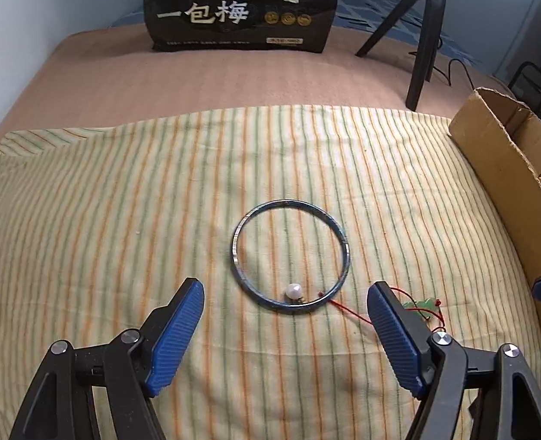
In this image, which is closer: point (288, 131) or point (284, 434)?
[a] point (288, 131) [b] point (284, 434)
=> [b] point (284, 434)
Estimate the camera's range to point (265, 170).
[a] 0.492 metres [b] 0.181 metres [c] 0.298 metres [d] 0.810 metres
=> [b] 0.181 metres
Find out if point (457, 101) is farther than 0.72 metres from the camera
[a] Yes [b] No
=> [b] No
